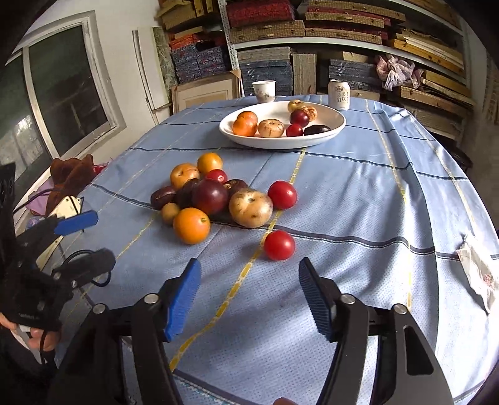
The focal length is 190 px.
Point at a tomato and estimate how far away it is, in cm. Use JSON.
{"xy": [279, 244], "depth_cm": 15.8}
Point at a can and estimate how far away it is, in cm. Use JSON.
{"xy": [338, 90], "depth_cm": 41.0}
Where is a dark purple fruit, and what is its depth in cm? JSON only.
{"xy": [163, 196], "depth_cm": 21.6}
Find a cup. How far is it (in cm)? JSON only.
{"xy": [264, 89], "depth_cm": 48.9}
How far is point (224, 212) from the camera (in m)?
0.209
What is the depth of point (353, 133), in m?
0.341
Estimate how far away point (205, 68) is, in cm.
125.7
